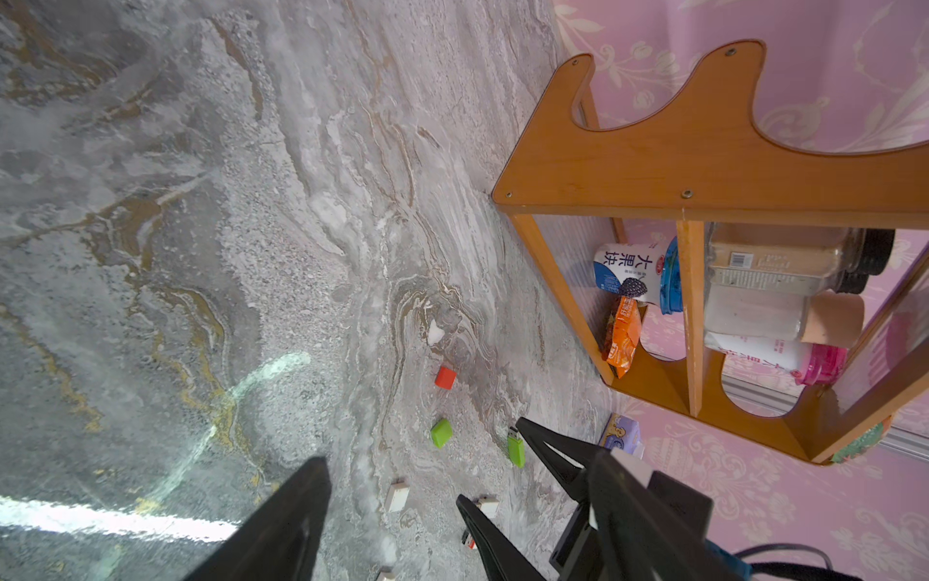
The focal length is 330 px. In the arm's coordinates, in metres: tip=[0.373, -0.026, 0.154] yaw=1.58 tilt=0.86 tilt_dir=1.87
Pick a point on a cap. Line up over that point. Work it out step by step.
Cap: pixel (833, 325)
Spot straight below the gripper: (278, 338)
Gap right in the picture ~ 0.377 m
Gap up in the picture ~ -0.037 m, after correcting for the viewing angle (in raw pixels, the point is above the landing spot)
Picture right, in the arm's axes = (cos(yaw), sin(yaw)) = (cos(1.58), sin(1.58)) = (-0.009, 1.000)
Picture up, in the arm's axes = (-sin(yaw), cos(yaw)) = (-1.000, -0.009)
Move = gap right * picture right + gap up * picture up = 0.377 * (-0.009, 1.000) + (-0.037) * (-1.000, -0.009) = (0.034, 0.377) m
New position = tip + move = (0.373, -0.026) + (0.034, 0.377) = (0.407, 0.351) m
Distance to move = sqrt(0.034**2 + 0.377**2) = 0.379 m
Lined up before the move (within 0.02 m)? 0.379 >= 0.02, so no
